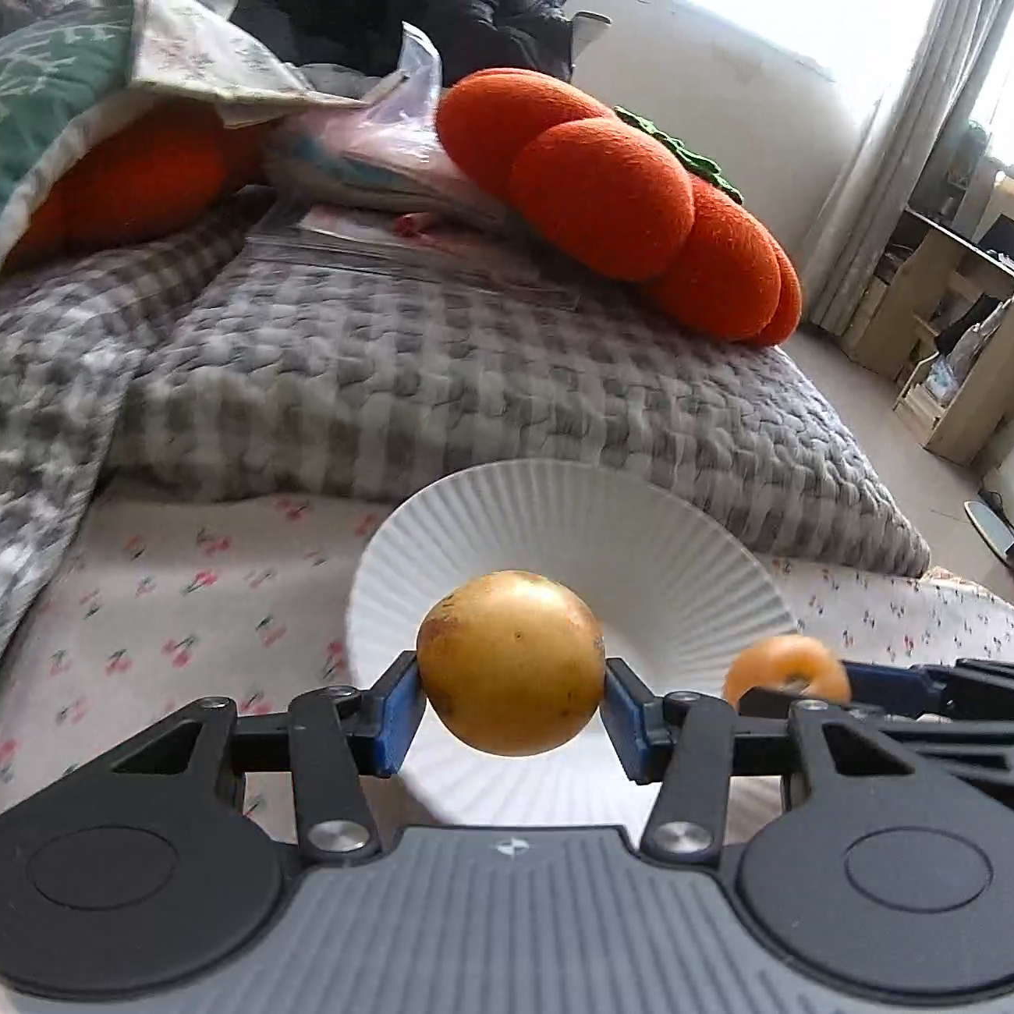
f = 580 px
**Estimate the pale yellow fruit at column 509, row 653's real width, not how big it looks in the image. [cm]**
4.4 centimeters.

**Which is at less depth: the white ribbed plate at column 678, row 597 or the cherry-print cloth at column 167, row 607?**
The cherry-print cloth.

**camera to the pale yellow fruit at column 509, row 653 distance pls
[cm]**
12.8 centimeters.

**Measure the straight-line distance from the cherry-print cloth at column 167, row 607 to the white ribbed plate at column 678, row 597. [cm]**
25.0 centimeters.

